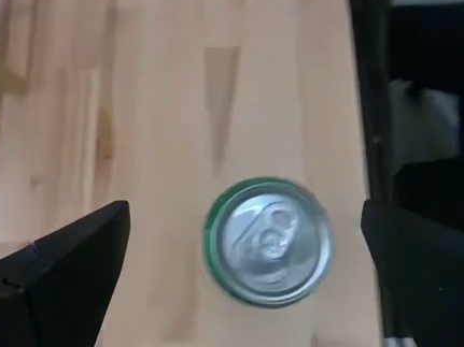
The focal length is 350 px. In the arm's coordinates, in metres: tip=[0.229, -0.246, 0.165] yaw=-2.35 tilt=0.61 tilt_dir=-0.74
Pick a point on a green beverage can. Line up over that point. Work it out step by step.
Green beverage can: pixel (269, 242)
Where the gripper would land: (242, 228)
Offset right in the image ≈ 0.013 m
Offset up in the image ≈ -0.007 m
Image right, in the arm's axes = (cos(yaw), sin(yaw)) = (cos(-2.35), sin(-2.35)) = (-0.703, -0.711)
Image up, in the arm's axes = (-sin(yaw), cos(yaw)) = (0.711, -0.703)
Move = offset right · image right + offset up · image up = 0.013 · (-0.703, -0.711) + (-0.007) · (0.711, -0.703) = (-0.014, -0.004) m
New position = tip + move = (0.229, -0.246) + (-0.014, -0.004) = (0.215, -0.250) m
Length of the move = √((-0.014)² + (-0.004)²) = 0.015 m
Lined up to begin with (within 0.02 m)? 0.015 < 0.02, so yes
